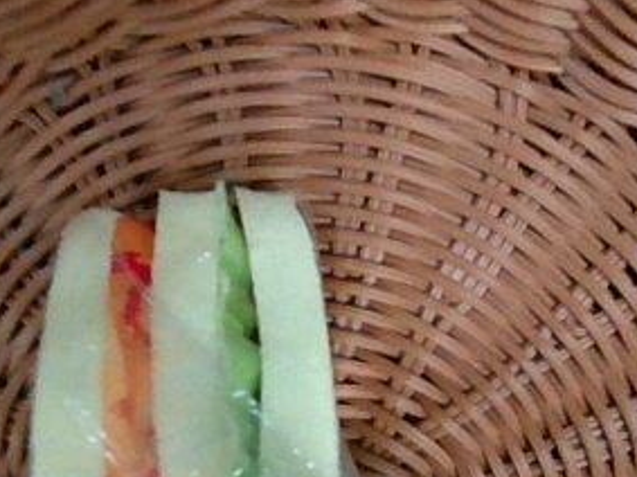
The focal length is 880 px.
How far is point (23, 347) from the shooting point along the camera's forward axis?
19.2 cm

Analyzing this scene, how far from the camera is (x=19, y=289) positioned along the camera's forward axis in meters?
0.193

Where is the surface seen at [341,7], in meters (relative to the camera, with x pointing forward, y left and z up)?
(0.172, -0.004, 0.043)

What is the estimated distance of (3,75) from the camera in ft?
0.589

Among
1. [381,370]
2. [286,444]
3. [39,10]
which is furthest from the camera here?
[381,370]

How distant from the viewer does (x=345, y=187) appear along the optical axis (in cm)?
18.4

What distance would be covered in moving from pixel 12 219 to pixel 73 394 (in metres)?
0.066

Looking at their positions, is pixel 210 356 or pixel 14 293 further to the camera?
pixel 14 293

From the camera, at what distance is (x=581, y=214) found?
18.4cm

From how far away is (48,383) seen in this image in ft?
0.456

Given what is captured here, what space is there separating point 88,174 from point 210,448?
2.99 inches

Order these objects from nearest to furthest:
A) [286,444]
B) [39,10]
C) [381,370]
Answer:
[286,444] → [39,10] → [381,370]

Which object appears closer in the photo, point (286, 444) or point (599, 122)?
point (286, 444)

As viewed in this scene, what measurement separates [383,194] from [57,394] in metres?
0.080

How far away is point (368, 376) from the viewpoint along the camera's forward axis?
191mm

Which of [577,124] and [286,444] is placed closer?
[286,444]

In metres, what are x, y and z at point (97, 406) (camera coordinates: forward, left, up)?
(0.137, 0.035, -0.027)

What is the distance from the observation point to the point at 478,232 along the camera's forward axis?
0.186 metres

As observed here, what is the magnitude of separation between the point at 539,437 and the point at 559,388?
0.012 metres

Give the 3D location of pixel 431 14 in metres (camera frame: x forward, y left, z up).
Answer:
(0.170, -0.021, 0.042)

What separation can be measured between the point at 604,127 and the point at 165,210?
0.294 feet

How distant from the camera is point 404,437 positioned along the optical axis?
0.193 m

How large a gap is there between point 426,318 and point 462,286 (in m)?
0.010
